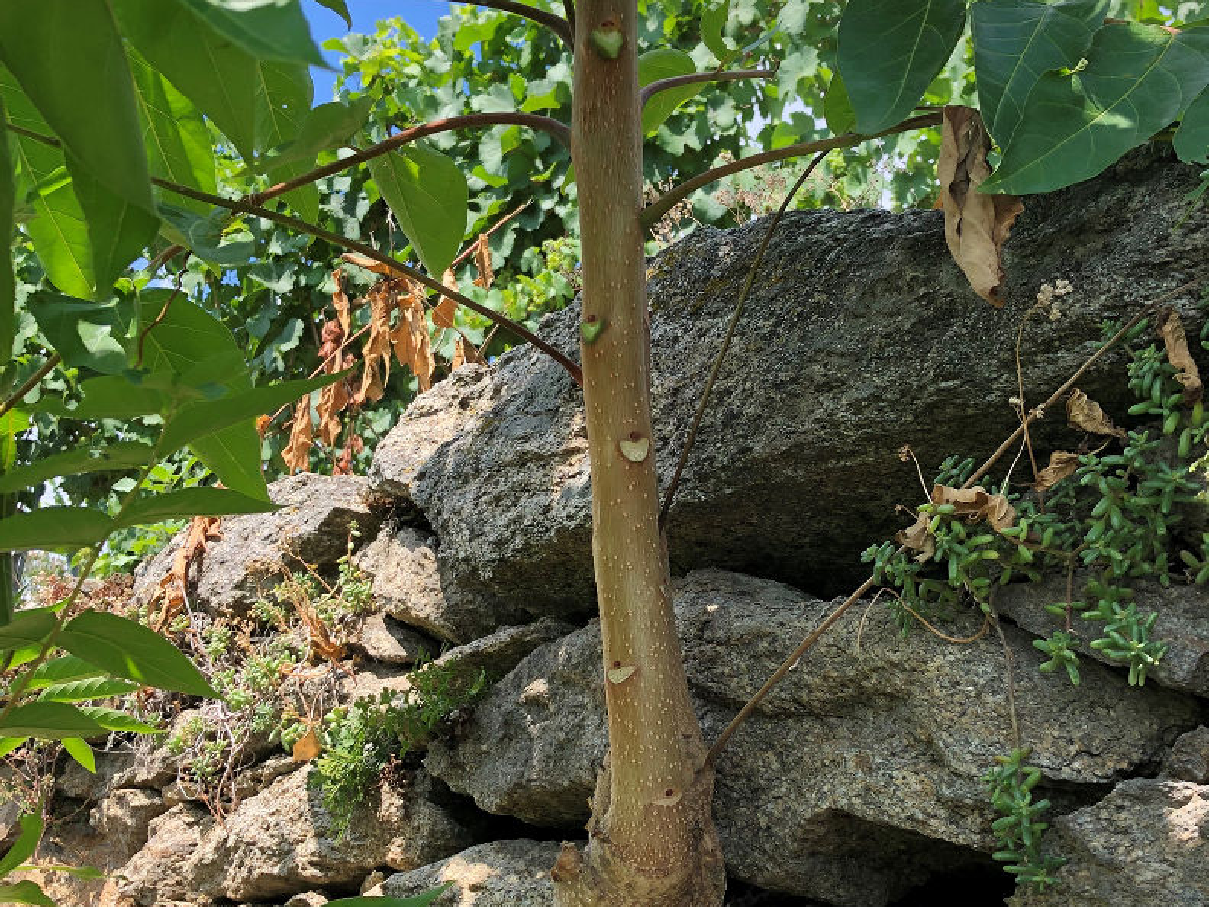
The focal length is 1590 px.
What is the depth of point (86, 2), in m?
0.48
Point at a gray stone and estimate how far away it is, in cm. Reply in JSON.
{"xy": [828, 370], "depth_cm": 113.5}
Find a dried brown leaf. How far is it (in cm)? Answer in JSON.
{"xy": [973, 205], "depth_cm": 90.5}
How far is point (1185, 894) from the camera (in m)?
0.91
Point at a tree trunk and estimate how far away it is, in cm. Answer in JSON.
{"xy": [651, 785], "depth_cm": 97.9}
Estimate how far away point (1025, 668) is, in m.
1.01
